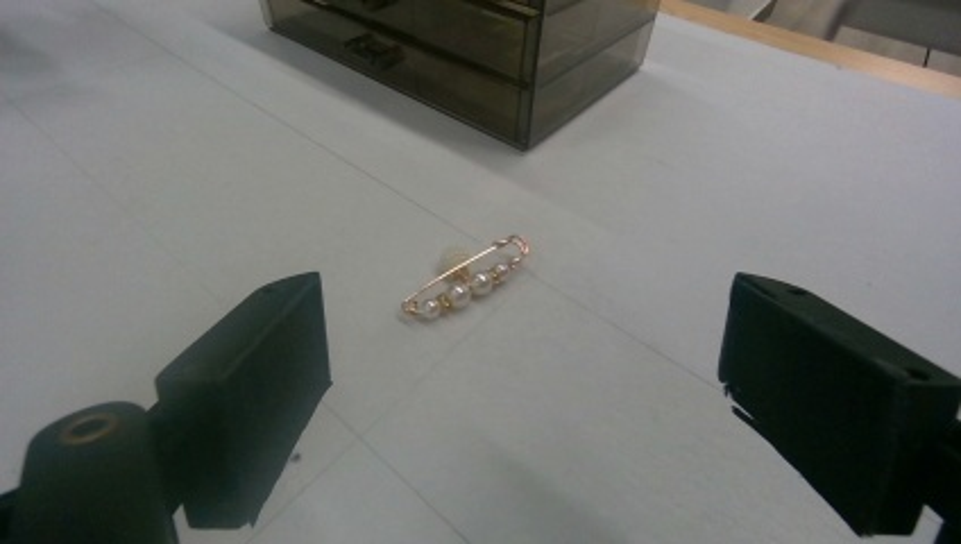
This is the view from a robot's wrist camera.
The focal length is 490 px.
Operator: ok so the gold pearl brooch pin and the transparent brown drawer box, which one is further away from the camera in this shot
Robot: the transparent brown drawer box
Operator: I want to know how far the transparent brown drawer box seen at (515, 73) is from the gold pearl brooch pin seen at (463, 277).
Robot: 10.7 cm
